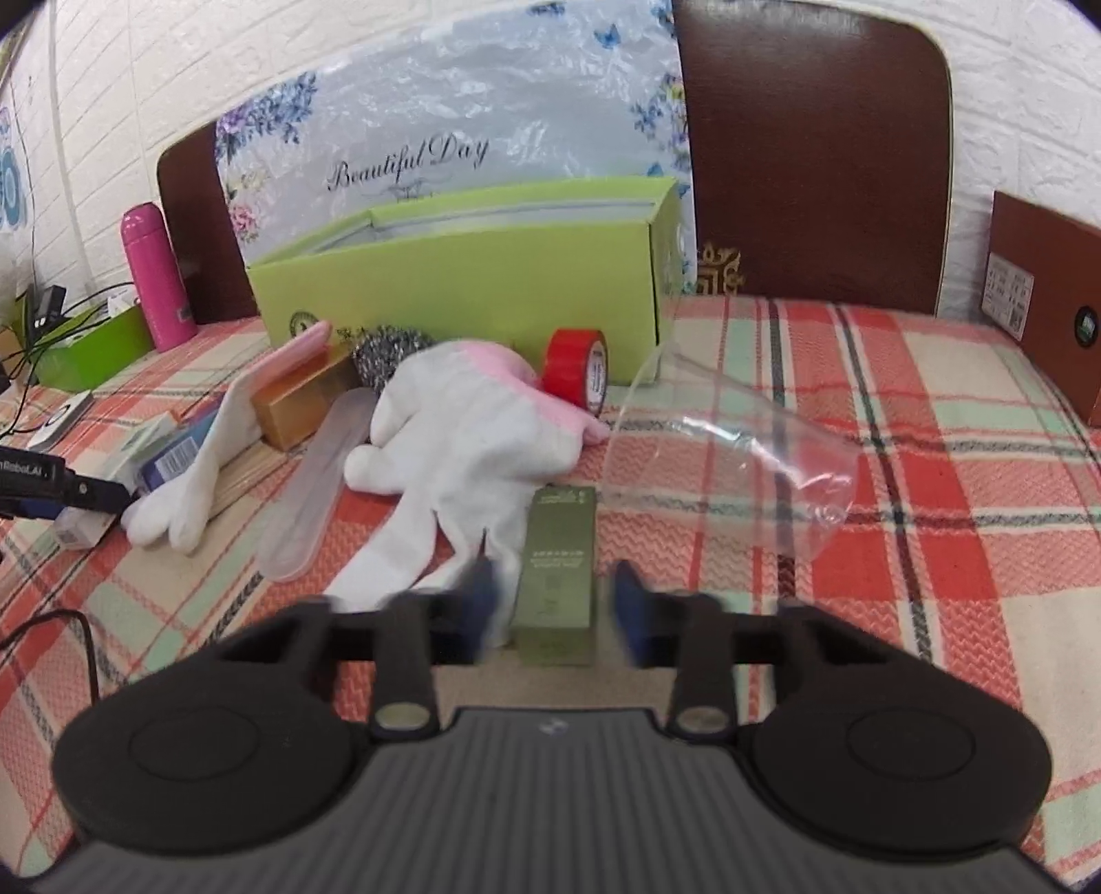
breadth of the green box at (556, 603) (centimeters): 2.2
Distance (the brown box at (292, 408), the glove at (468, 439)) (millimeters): 133
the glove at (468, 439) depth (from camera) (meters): 0.192
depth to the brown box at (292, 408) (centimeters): 25.9
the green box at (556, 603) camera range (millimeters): 145
